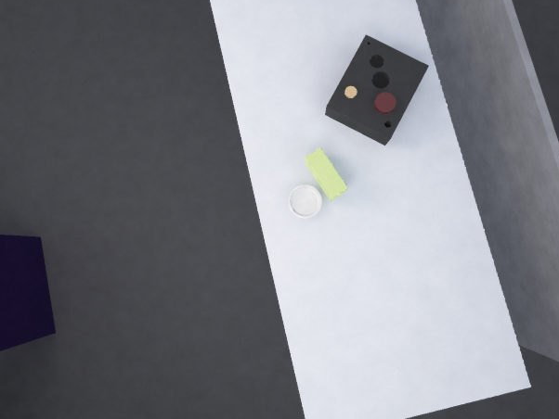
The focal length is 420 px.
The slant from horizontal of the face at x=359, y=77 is 0°.
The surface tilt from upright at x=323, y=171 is 90°.
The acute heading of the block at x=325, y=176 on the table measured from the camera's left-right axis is 57°.
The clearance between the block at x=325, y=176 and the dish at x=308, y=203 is 0.013 m.
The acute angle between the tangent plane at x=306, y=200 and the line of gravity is 90°.
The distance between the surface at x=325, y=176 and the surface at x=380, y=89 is 0.258 m.
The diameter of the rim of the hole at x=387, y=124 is 0.017 m.
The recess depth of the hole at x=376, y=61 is 0.018 m.
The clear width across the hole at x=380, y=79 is 0.044 m.
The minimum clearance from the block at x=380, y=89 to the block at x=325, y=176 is 0.098 m.
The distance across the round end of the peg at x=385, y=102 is 0.051 m.
